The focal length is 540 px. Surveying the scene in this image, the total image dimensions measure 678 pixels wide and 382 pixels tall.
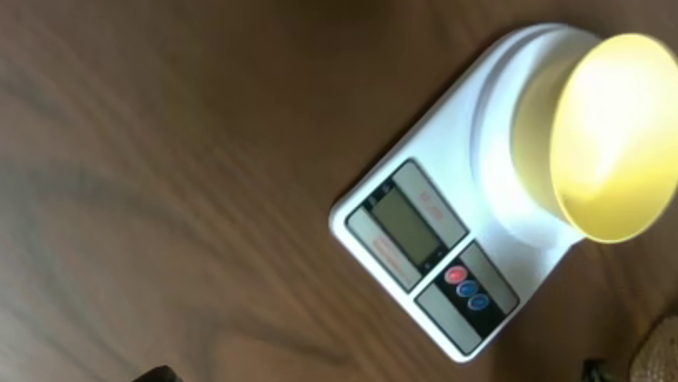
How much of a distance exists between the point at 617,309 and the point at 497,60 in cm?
26.2

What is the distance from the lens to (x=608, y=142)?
0.338 meters

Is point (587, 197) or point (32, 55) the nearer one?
point (32, 55)

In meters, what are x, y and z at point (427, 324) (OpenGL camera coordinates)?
(0.058, -0.086, -0.343)

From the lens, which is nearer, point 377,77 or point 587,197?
point 377,77

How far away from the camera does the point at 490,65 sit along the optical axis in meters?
0.325

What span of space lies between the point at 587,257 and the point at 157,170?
0.329 metres

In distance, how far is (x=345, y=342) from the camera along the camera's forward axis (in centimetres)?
33.5

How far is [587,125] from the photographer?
1.095 feet

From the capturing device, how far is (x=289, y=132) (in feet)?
0.987

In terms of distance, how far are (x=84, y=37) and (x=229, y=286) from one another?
5.48 inches

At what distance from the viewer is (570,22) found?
375 millimetres

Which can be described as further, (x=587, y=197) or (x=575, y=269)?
(x=575, y=269)

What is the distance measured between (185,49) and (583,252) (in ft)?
1.078

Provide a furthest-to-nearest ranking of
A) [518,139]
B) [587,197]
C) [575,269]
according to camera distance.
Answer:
[575,269], [587,197], [518,139]

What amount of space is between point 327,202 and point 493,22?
0.160m

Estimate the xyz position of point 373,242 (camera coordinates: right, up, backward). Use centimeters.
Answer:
(2.1, -3.0, -31.5)

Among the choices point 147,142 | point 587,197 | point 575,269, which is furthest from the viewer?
point 575,269

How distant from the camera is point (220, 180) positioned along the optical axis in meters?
0.289

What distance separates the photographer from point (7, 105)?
247 mm

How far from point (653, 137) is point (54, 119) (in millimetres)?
333

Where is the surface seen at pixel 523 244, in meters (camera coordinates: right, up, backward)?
(0.125, -0.036, -0.355)

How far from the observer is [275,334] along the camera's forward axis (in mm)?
315
